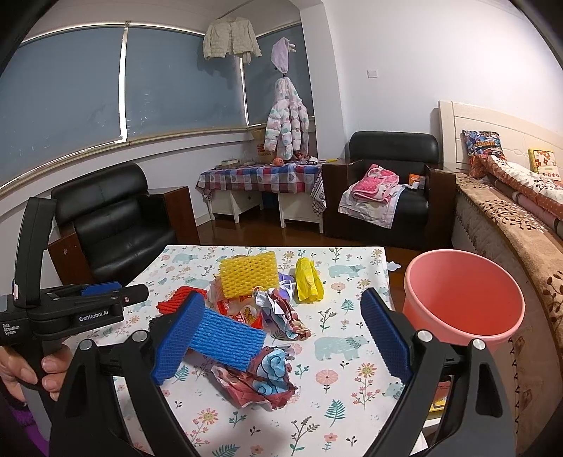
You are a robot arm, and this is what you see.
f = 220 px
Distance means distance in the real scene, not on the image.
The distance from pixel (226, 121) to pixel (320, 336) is 2.51 m.
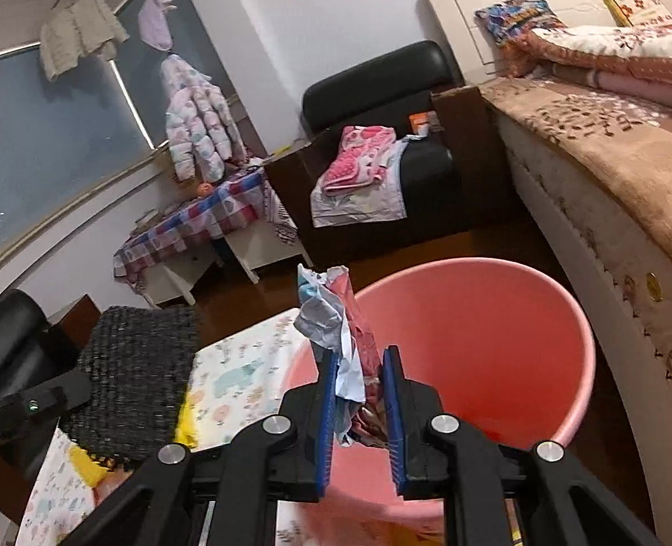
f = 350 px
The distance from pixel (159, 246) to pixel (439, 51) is 1.80 m.
